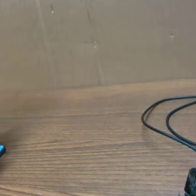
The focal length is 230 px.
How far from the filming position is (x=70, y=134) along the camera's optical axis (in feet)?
1.51

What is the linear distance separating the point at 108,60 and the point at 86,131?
0.791 feet

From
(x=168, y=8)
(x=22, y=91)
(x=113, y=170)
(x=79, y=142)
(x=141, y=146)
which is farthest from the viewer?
(x=22, y=91)

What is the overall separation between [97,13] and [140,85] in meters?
0.22

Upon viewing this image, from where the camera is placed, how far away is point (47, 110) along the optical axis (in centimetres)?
57.8

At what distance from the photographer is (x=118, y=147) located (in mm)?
403

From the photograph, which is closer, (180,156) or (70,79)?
(180,156)

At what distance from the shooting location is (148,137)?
41.5cm

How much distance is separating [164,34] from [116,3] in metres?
0.14

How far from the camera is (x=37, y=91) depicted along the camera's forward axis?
27.86 inches

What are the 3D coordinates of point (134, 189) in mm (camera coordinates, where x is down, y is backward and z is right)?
(125, -320, 49)

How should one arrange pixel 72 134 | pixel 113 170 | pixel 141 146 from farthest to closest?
1. pixel 72 134
2. pixel 141 146
3. pixel 113 170

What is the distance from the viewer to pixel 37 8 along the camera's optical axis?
60.8 cm

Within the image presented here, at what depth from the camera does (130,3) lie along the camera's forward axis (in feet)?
1.82

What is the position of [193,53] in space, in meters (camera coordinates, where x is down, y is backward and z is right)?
(-0.108, -0.572, 0.228)

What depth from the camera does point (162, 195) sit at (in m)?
0.30

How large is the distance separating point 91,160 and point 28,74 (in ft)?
1.38

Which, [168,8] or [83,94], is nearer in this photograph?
[168,8]

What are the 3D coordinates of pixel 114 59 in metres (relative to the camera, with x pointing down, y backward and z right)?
(-0.106, -0.622, 0.043)

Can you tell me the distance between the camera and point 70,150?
415 mm

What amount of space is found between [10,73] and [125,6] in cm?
40.7

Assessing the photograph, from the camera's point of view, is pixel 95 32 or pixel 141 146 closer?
pixel 141 146

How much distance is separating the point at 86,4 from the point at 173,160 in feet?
1.39
